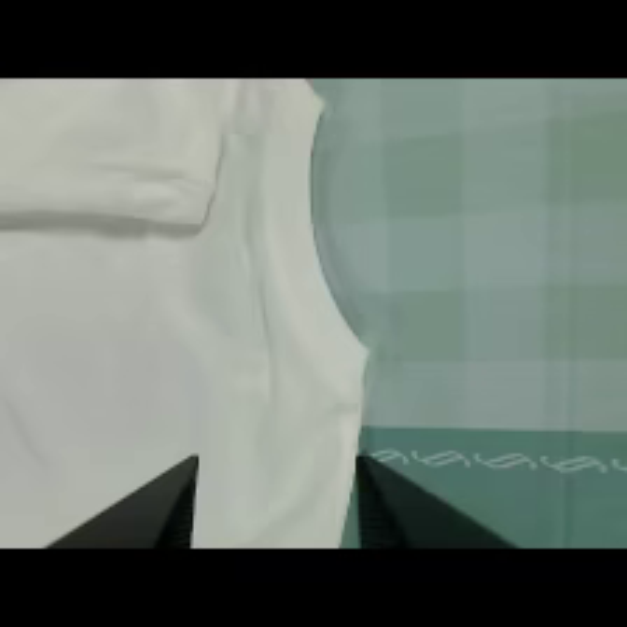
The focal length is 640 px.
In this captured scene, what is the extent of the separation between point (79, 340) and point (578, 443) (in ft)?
1.063

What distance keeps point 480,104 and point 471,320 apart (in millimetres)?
116

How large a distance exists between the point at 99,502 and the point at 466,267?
0.310 m

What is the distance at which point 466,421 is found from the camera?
0.381 metres

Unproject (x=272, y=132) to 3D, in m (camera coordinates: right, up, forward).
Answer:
(0.000, 0.125, 0.373)

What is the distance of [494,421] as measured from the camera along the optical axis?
0.376m

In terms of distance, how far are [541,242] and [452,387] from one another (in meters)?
0.095

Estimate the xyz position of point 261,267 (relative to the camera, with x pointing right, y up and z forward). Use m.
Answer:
(-0.006, 0.050, 0.394)

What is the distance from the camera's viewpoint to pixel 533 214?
1.130 feet

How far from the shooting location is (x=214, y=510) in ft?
1.458

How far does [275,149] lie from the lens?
0.375 m

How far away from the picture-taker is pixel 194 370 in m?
0.427

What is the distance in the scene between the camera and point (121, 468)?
465 millimetres

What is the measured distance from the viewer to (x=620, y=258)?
338mm

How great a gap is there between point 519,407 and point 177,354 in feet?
0.706

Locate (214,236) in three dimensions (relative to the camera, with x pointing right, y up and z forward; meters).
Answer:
(-0.036, 0.070, 0.398)

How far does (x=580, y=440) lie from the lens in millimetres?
365

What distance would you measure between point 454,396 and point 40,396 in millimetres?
291
